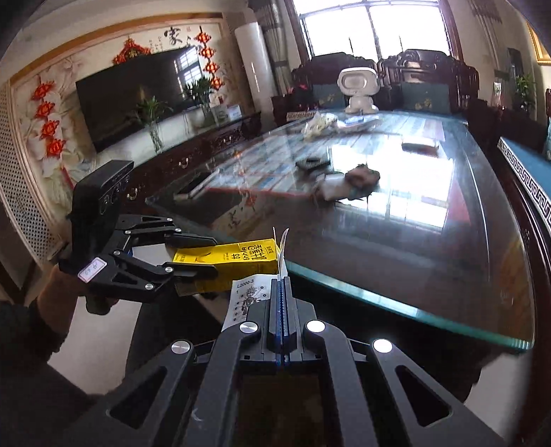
Work out how far point [198, 236] is from the camera's viewpoint.
[a] 0.8 ft
[b] 1.5 ft
a
Would point [173, 149] be more than 8 ft from the camera in this shot?
[a] No
[b] Yes
a
Does point [264, 59] appear deeper in the image than point [328, 149]?
[a] No
[b] Yes
b
